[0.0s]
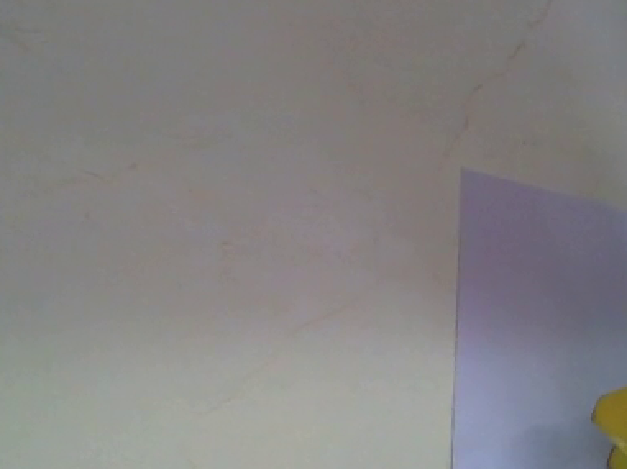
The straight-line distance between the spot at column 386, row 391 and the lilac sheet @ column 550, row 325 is 11.8 centimeters.
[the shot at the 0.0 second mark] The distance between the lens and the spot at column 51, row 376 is 20.1 centimeters.
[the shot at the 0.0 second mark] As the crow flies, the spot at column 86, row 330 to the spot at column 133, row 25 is 10.6 centimeters.
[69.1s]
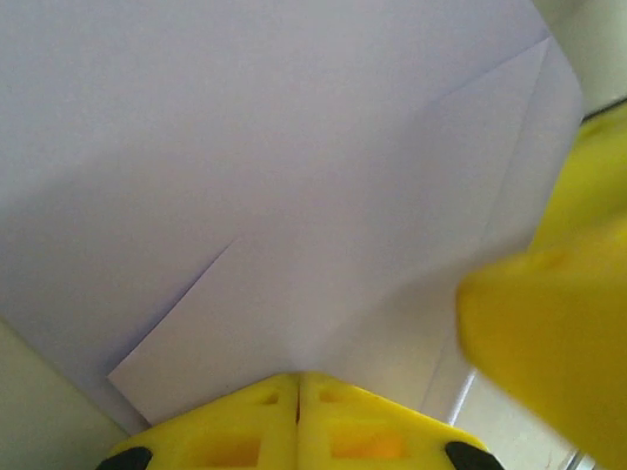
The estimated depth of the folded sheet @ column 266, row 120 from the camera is 7.8 centimeters.
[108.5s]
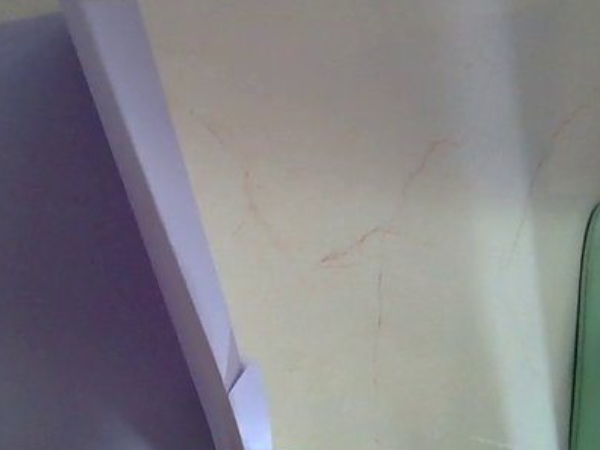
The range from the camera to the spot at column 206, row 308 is 15.8 centimeters.
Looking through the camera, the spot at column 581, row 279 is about 41.7 centimeters away.
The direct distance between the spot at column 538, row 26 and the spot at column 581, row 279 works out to 17.7 centimeters.
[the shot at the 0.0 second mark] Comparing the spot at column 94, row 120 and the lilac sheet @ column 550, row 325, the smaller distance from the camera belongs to the spot at column 94, row 120.
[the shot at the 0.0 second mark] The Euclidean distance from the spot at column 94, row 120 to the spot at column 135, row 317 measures 6.7 centimeters.
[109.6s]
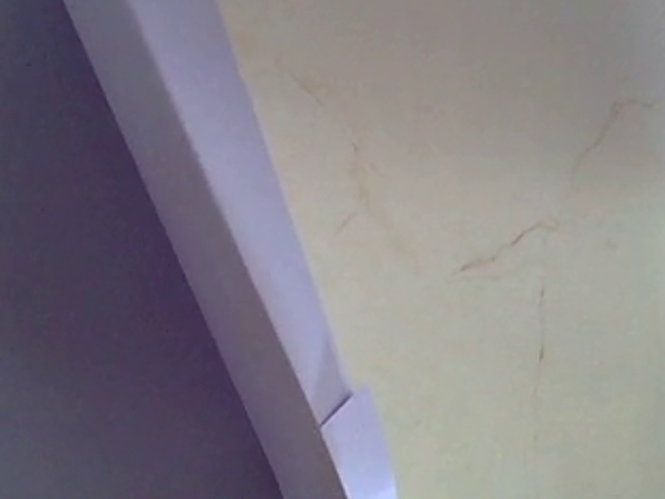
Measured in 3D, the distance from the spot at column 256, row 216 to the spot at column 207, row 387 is 3.2 centimeters.
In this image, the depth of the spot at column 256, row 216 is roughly 15.4 centimeters.
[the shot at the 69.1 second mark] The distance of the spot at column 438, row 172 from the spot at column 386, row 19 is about 3.7 centimeters.
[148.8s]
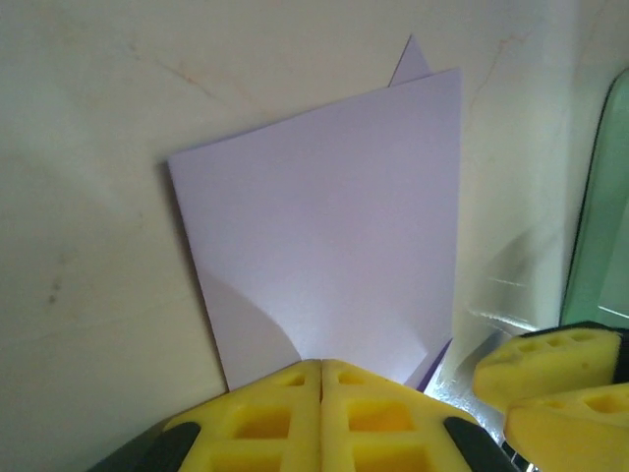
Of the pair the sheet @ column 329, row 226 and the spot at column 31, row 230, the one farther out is the sheet @ column 329, row 226.
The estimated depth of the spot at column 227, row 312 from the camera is 7.1 centimeters.
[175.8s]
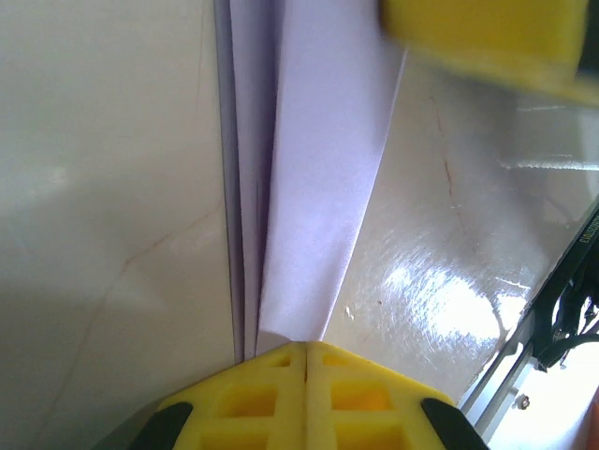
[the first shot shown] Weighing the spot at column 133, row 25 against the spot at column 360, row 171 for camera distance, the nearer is the spot at column 133, row 25.
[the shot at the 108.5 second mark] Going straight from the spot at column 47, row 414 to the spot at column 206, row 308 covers 4.9 centimeters.
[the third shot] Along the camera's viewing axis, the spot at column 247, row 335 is 17.4 centimeters out.
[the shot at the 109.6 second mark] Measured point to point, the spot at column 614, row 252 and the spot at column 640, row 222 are 1.8 centimeters apart.
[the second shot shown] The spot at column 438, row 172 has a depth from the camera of 11.0 centimeters.
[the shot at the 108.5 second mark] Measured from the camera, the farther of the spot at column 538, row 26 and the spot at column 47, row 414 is the spot at column 538, row 26.
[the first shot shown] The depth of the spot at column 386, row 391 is 27.5 centimeters.
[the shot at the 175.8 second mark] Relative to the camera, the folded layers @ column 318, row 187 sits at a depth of 8.9 centimeters.
